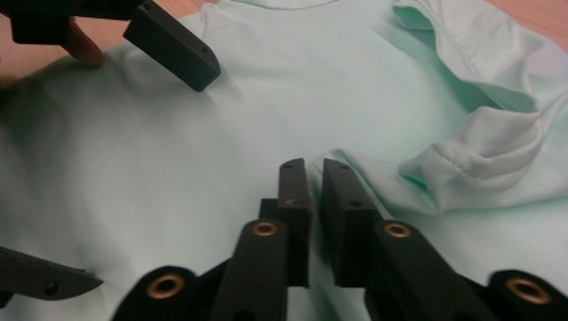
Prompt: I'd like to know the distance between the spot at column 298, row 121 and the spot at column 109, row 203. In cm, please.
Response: Straight line: 9cm.

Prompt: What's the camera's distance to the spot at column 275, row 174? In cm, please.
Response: Around 12cm.

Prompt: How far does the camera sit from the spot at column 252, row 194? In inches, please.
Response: Somewhere near 5in.

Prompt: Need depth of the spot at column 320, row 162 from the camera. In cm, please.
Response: About 11cm from the camera.

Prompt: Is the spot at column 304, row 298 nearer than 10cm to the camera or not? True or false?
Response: True.

